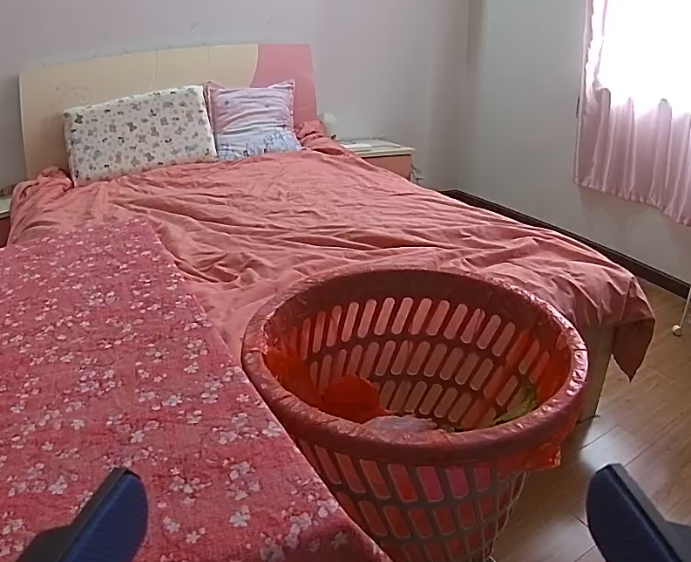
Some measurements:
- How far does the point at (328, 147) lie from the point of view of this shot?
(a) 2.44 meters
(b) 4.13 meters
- a
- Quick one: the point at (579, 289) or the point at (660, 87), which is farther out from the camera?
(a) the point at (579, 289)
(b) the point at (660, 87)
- b
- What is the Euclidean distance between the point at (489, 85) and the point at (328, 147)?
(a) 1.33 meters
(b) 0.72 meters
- a
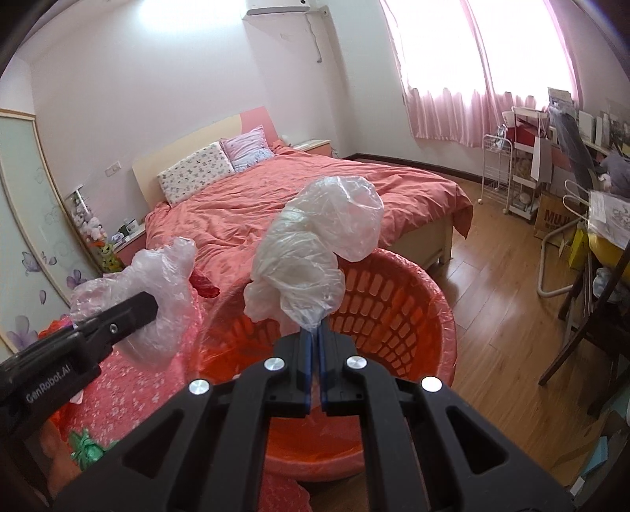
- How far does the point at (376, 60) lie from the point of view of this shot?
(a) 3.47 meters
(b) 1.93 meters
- b
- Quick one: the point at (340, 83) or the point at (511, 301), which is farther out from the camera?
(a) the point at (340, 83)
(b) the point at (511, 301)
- a
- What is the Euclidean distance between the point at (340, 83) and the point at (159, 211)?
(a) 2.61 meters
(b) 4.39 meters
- a
